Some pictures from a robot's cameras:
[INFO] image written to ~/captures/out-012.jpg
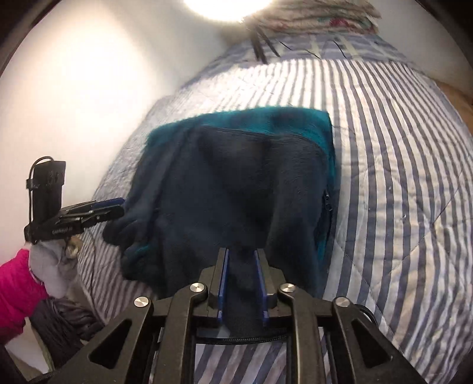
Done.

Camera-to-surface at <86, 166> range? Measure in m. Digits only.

0.48

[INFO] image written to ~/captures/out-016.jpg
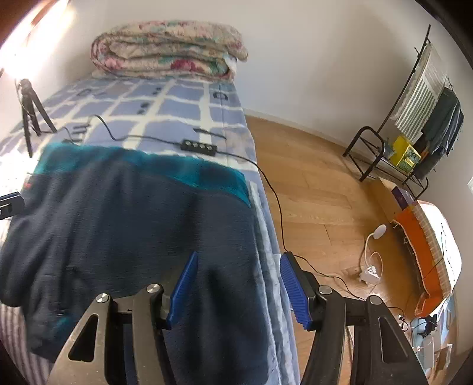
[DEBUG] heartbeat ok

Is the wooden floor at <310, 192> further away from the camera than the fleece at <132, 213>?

Yep.

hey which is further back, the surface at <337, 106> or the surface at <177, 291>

surface at <337, 106>

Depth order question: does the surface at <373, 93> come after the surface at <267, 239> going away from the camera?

Yep.

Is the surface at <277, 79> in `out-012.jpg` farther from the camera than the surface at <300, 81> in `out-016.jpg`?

Nope.

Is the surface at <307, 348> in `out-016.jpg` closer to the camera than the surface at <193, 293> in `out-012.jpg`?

Nope.

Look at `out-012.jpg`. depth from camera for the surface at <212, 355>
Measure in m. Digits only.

0.14

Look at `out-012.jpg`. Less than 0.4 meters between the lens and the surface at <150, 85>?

Nope.

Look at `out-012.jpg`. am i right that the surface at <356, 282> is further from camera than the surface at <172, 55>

Nope.

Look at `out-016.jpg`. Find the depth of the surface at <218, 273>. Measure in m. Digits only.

0.12

